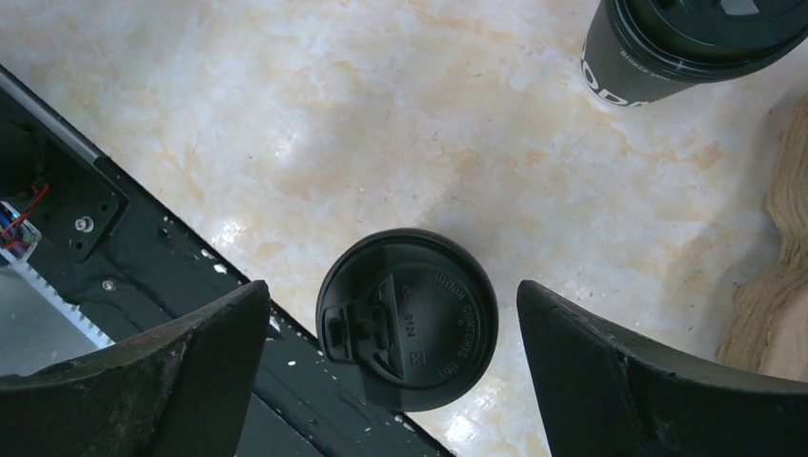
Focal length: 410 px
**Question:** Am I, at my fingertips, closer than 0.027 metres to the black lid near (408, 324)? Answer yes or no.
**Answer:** no

